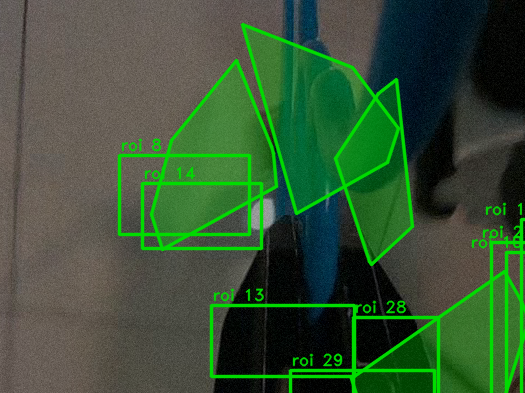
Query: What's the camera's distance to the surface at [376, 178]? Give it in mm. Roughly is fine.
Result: 65 mm
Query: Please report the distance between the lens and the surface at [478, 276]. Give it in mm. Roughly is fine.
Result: 834 mm
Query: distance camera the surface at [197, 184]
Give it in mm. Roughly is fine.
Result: 690 mm
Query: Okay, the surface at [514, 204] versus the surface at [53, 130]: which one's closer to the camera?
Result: the surface at [514, 204]
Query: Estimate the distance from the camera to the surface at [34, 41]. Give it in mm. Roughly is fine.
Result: 613 mm
